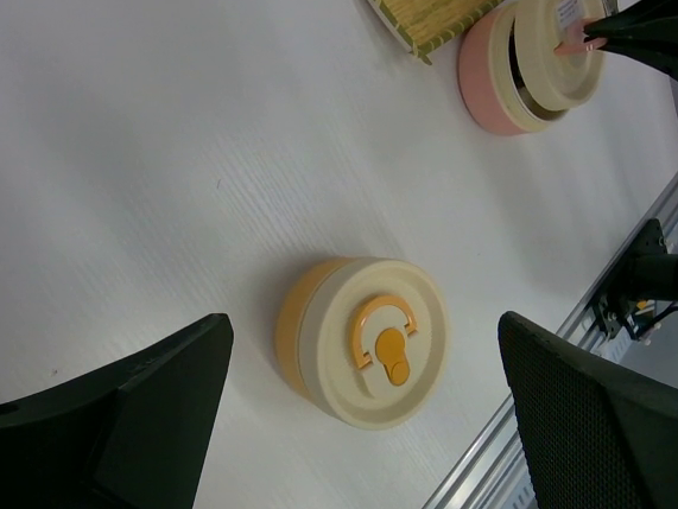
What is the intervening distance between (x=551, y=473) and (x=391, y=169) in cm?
30.9

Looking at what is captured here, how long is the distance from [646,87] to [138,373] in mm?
764

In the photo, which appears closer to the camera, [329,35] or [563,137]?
[329,35]

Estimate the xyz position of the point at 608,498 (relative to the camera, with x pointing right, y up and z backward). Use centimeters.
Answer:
(4.8, -4.3, -7.8)

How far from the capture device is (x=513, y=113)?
1.328 ft

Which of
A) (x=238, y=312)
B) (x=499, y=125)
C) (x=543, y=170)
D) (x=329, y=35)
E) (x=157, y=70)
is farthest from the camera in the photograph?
(x=543, y=170)

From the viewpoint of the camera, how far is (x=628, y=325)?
2.025 feet

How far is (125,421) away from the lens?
0.087 m

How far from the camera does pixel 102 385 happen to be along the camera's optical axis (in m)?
0.089

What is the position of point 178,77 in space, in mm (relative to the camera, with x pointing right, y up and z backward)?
(-99, 109, -292)

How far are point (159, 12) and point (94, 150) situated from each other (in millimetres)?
94

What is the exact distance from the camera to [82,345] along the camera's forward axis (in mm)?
266

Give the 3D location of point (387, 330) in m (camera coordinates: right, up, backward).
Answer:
(0.032, -0.050, -0.306)

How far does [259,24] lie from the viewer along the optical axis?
0.320m

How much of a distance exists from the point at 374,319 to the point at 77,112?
0.693ft

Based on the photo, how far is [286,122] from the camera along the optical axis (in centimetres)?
33.4

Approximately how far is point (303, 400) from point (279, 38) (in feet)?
0.860

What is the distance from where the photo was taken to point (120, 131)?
27.5 centimetres

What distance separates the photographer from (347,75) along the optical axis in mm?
361

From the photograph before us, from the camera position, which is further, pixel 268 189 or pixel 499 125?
pixel 499 125

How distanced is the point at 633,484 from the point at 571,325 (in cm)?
53.6

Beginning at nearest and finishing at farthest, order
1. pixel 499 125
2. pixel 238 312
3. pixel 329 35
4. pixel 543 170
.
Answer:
pixel 238 312 < pixel 329 35 < pixel 499 125 < pixel 543 170

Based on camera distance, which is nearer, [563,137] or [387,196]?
[387,196]
